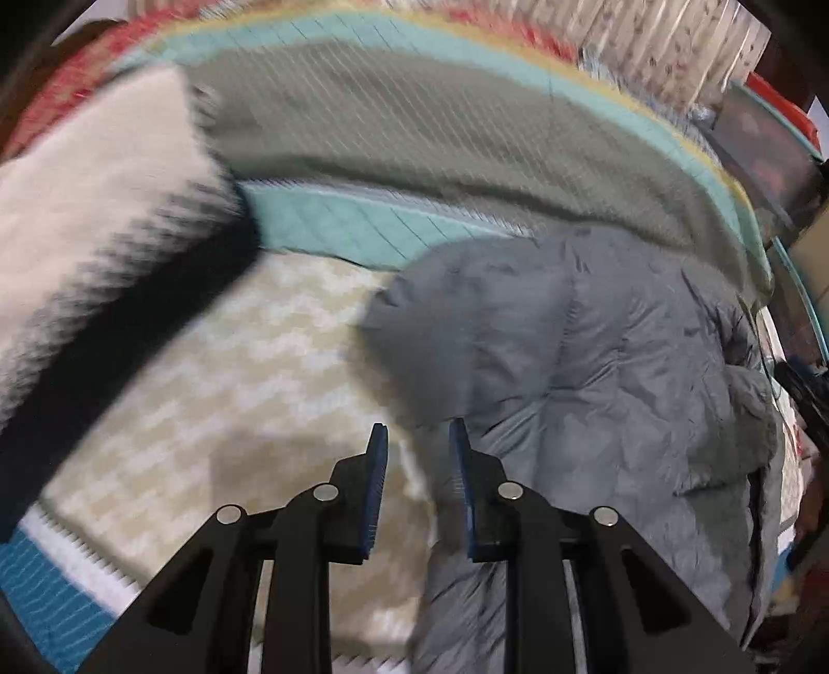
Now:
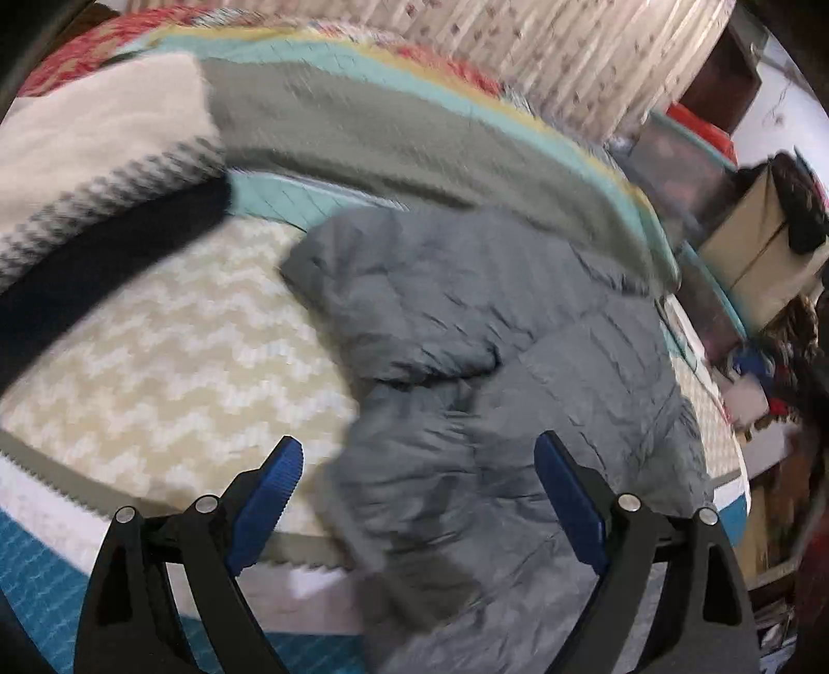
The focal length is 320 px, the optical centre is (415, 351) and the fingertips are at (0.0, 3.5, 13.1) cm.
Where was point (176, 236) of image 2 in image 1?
[196, 298]
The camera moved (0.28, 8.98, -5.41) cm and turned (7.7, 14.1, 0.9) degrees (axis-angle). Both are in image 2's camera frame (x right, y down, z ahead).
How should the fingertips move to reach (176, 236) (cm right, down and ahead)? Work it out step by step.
Match in image 1: (196, 298)
Lens distortion: too large to triangulate
Estimated depth ≈ 21.1 cm
Right of the camera ≈ -21.3 cm
Down from the camera ≈ -10.2 cm
Offset = (right, down, depth) − fingertips = (-21.3, -10.2, 21.1) − (0.0, 3.5, 13.1) = (-21.3, -13.7, 8.0) cm
Between the fingers? no
